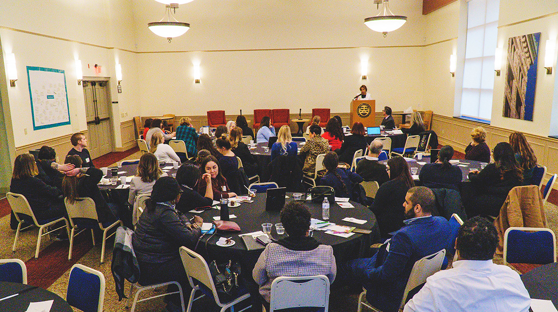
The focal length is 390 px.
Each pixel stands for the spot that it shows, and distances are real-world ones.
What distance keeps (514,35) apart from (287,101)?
7.73 metres

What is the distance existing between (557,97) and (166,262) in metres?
7.89

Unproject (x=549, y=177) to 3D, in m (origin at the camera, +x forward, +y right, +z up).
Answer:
(7.72, 5.38, -0.43)

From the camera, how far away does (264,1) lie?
45.3 ft

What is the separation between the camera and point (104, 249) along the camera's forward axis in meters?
4.74

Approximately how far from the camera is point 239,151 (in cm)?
683

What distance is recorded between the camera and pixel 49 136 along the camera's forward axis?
29.2 ft

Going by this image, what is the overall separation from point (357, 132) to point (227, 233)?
4.65m

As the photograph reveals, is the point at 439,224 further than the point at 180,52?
No

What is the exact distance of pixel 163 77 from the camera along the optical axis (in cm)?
1423

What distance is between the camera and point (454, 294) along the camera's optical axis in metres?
1.91

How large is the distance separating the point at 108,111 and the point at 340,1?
343 inches

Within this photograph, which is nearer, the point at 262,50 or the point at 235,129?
the point at 235,129

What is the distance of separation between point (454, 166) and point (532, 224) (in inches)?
41.4

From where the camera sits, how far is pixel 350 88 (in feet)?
47.4

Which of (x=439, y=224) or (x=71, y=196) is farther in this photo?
(x=71, y=196)

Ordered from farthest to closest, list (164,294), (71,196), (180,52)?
(180,52), (71,196), (164,294)

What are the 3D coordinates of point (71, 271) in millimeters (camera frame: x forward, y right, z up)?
(2602, -1391, -771)

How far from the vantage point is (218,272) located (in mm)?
3111

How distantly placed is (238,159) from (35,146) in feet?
16.4

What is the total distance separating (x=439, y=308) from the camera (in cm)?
192

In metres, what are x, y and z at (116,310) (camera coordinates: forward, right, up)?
(3.68, -1.54, -1.47)

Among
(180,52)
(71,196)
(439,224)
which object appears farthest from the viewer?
(180,52)
